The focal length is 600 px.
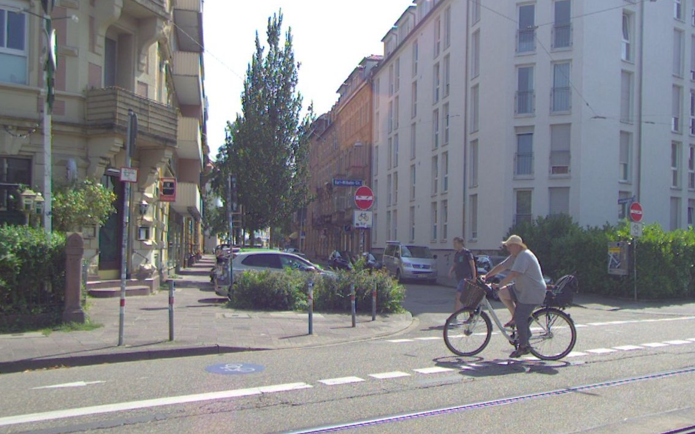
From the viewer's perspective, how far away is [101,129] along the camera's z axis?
15186 millimetres

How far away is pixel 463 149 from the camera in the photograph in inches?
1265

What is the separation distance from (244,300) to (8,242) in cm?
586

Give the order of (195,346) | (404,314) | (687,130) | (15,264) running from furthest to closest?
(687,130) → (404,314) → (15,264) → (195,346)

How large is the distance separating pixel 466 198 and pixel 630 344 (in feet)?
73.0

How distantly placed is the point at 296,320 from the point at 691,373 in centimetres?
683

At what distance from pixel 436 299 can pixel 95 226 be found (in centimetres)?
1007

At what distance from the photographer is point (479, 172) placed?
30267mm

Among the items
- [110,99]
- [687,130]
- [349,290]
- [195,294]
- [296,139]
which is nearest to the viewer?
[349,290]

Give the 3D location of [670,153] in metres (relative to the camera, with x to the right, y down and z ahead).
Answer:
(16.30, -3.08, 31.72)

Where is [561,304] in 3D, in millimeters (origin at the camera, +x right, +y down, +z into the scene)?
(2920, 1158, 8416)

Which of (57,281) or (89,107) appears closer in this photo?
(57,281)

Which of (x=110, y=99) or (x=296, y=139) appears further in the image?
(x=296, y=139)

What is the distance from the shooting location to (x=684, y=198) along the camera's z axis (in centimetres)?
3230

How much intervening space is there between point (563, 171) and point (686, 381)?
21.0 metres

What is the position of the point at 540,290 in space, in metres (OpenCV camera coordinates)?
(2.61, 0.97, 8.35)

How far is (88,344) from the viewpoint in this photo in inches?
324

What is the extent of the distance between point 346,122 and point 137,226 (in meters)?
44.1

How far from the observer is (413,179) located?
40012 millimetres

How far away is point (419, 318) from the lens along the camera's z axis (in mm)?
13614

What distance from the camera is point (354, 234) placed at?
55.9 m

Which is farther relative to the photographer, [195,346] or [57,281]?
[57,281]

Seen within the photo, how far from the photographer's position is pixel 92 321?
10328 mm
